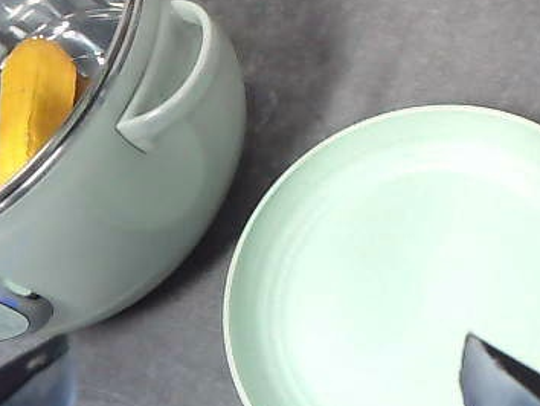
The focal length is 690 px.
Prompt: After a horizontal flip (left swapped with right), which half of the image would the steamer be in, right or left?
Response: Right

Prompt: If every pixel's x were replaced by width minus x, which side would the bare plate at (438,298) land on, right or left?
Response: Left

